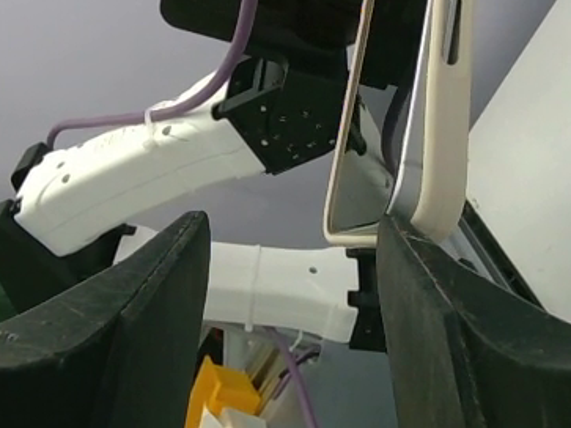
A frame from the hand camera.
i need the depth for the surface at (148, 14) Answer: Close to 66.6 cm.
What's the straight distance from the surface at (266, 365) over to the surface at (309, 154)? Answer: That's roughly 73.4 cm.
Which one is more distant from the lens: the surface at (309, 154) or the surface at (348, 257)? Answer: I'd go with the surface at (348, 257).
Looking at this photo, what's the depth of the surface at (532, 30)? Answer: 72.2 cm from the camera.
Depth estimate for the surface at (186, 177), please. Answer: Its depth is about 40.3 cm.
